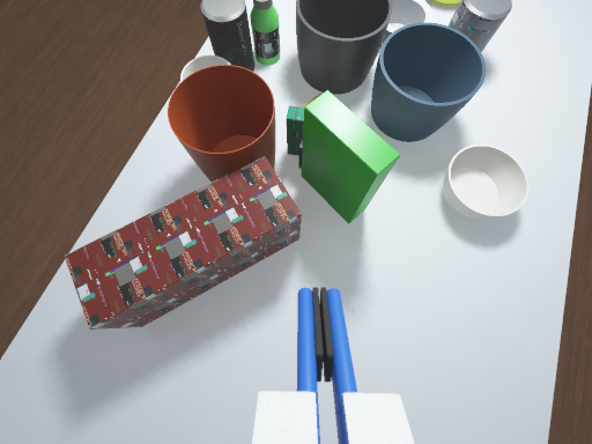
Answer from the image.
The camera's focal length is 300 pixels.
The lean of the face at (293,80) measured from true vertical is 90°.
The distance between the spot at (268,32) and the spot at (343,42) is 14.3 centimetres.
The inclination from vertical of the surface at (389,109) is 7°.
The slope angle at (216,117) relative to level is 86°.
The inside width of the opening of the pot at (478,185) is 10.9 centimetres.
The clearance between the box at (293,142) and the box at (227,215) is 7.4 centimetres.
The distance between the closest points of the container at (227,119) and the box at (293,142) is 1.6 centimetres.
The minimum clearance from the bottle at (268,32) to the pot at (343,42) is 3.1 centimetres.
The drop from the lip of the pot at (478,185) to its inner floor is 4.4 centimetres.
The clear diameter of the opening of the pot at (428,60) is 13.9 centimetres.
